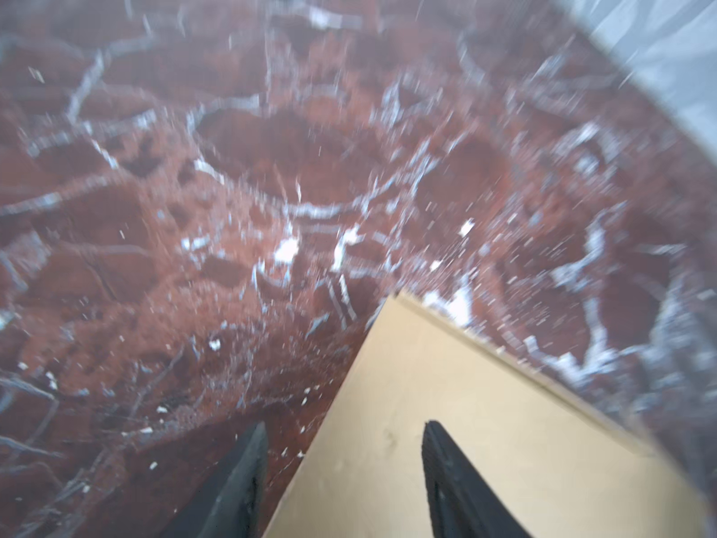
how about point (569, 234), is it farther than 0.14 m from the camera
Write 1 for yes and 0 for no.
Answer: 1
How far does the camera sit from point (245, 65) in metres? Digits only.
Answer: 0.295
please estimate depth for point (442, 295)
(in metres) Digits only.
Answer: 0.239
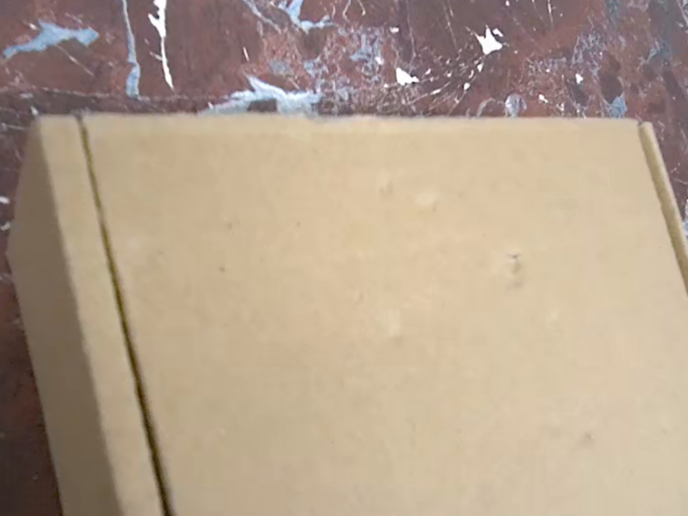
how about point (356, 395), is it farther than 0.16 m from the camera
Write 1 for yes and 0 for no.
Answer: 0
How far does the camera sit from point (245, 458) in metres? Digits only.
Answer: 0.083
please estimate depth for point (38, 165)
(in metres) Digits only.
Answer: 0.087
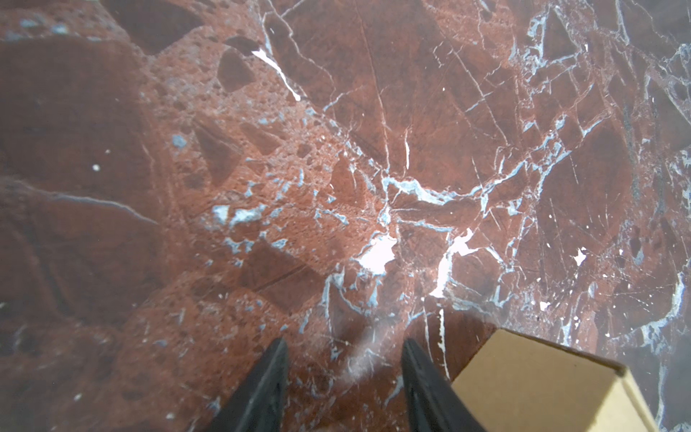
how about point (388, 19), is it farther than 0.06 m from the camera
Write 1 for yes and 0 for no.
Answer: 1
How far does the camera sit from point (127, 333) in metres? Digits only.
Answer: 0.083
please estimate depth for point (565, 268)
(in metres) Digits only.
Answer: 0.163
